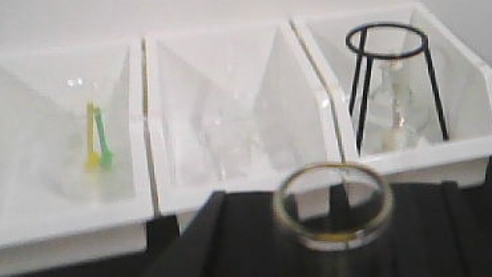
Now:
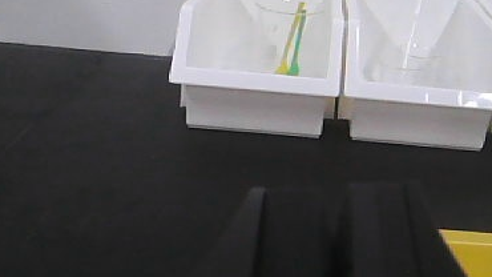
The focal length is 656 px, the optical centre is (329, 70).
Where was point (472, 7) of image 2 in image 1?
[290, 41]
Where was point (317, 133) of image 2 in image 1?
[141, 247]
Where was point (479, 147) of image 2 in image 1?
[321, 212]
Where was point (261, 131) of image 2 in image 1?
[76, 264]
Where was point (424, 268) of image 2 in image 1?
on the gripper
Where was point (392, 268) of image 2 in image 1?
on the gripper
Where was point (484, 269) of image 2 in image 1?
out of view
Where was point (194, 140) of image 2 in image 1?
out of view
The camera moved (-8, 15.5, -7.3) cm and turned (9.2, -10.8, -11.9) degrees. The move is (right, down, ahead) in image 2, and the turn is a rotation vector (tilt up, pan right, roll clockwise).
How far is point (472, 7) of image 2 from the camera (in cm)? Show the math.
Match in image 1: (290, 41)
Lens distortion: small
Corrected for the turn = (290, 41) rotated by (-9.2, 10.8, 11.9) degrees = (410, 152)
Shift in y = 152 - 7 = 145 px
Pixels from centre = 152 - 70 = 82 px
Depth = (focal length × move down - pixels from centre × move ahead) / shift = (656 × 15.5 - 82 × (-7.3)) / 145 = (10168 - (-598.6)) / 145 = 10766.6 / 145 = 74.3 cm
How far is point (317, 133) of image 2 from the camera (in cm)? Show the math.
Match in image 1: (141, 247)
Lens distortion: small
Corrected for the turn = (141, 247) rotated by (-9.2, 10.8, 11.9) degrees = (219, 324)
Shift in y = 324 - 133 = 191 px
Pixels from centre = 324 - 70 = 254 px
Depth = (focal length × move down - pixels from centre × move ahead) / shift = (656 × 15.5 - 254 × (-7.3)) / 191 = (10168 - (-1854.2)) / 191 = 12022.2 / 191 = 62.9 cm
